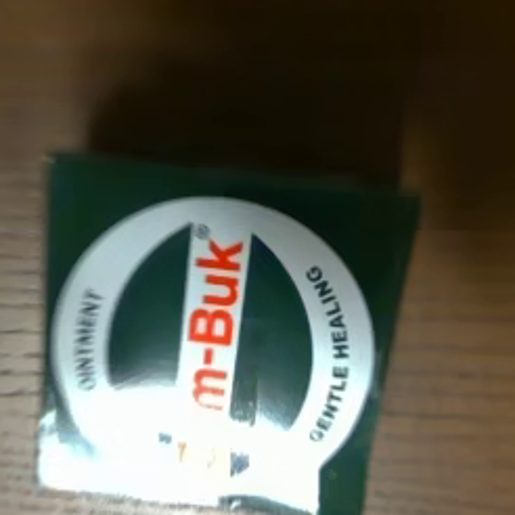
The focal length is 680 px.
the green box grasp width: 2.3 inches
measured depth of the green box: 4.5 inches
